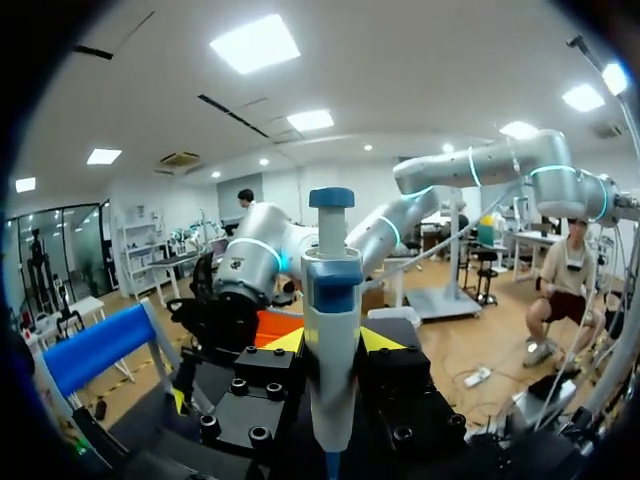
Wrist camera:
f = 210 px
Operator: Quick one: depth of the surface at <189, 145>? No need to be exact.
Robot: 265 cm
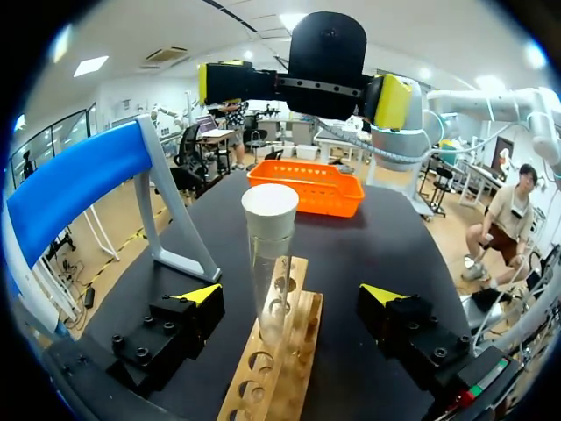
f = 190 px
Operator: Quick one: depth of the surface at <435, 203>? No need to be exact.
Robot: 216 cm
